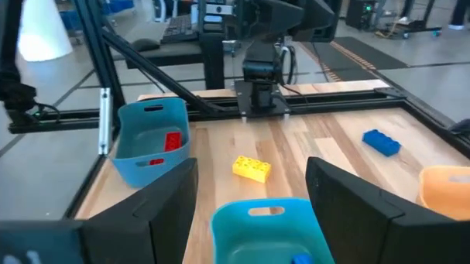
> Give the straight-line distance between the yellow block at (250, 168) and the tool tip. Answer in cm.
around 35.3 centimeters
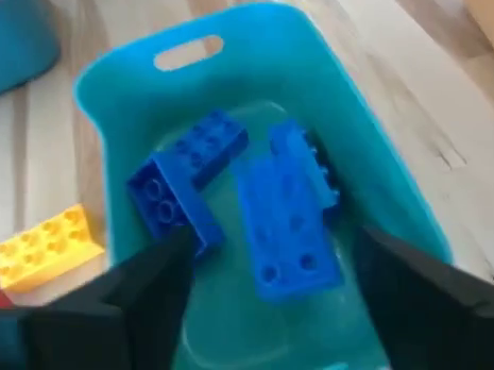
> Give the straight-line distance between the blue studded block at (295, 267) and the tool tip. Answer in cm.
around 6.3 centimeters
